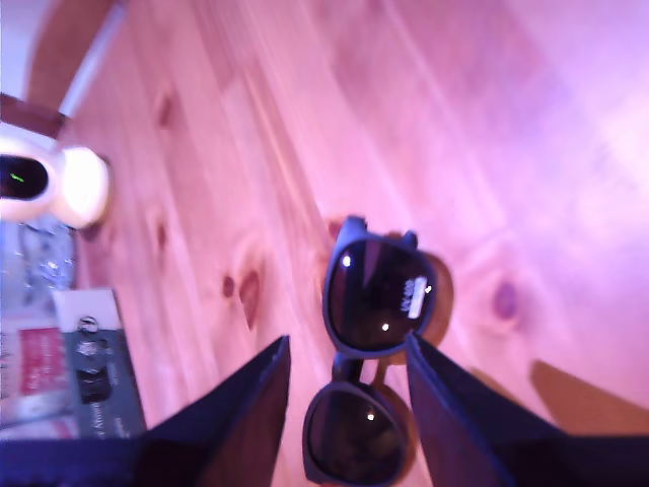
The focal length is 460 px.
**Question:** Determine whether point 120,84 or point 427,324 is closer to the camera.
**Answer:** point 427,324

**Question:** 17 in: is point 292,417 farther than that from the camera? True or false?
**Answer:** false

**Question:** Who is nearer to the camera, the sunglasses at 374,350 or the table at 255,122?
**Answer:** the sunglasses

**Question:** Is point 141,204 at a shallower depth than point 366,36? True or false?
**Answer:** false

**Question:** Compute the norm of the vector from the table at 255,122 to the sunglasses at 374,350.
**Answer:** 7.4 in

